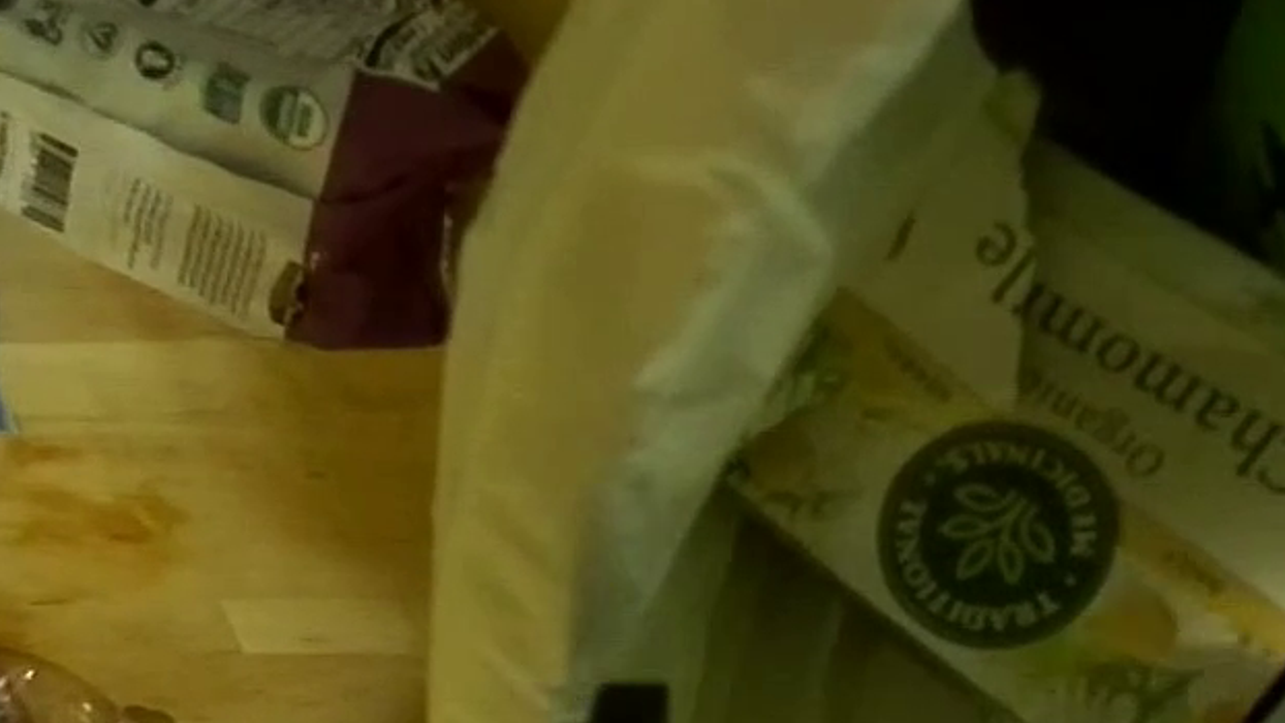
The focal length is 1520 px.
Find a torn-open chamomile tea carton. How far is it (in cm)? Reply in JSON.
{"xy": [1100, 449], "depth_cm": 20.3}
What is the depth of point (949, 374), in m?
0.207
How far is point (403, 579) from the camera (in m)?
0.447
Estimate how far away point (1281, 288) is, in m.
0.198
